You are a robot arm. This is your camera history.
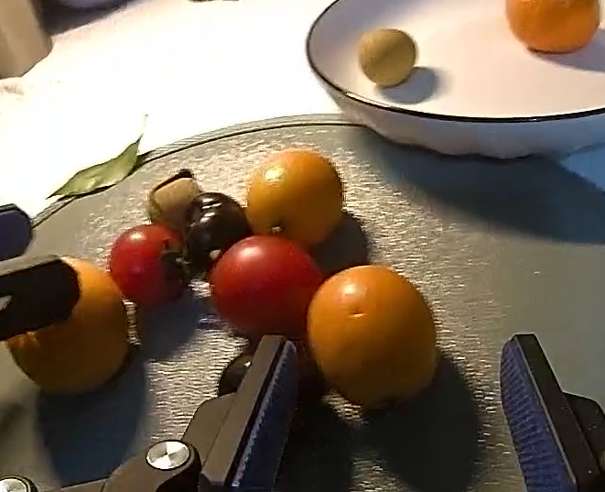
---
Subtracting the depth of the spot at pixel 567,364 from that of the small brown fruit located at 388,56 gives nine centimetres.
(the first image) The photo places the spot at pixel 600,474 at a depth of seven centimetres.
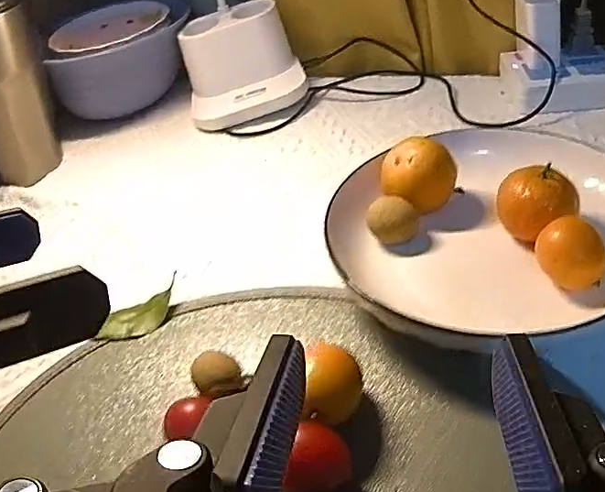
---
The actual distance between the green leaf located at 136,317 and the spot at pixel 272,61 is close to twenty-seven centimetres.
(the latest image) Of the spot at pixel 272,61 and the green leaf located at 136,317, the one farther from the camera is the spot at pixel 272,61.
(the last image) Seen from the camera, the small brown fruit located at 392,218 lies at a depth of twenty-nine centimetres.
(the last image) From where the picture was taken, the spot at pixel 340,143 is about forty-one centimetres away.
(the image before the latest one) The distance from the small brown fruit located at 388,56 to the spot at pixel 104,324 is fifteen centimetres.
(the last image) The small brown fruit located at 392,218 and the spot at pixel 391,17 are twenty-five centimetres apart.
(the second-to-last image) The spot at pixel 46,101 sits thirty-five centimetres from the camera.
